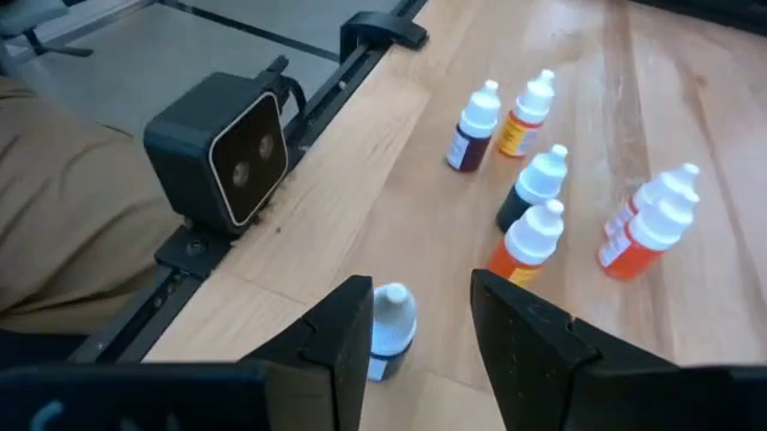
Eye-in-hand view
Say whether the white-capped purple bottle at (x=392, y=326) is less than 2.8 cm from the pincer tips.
Yes.
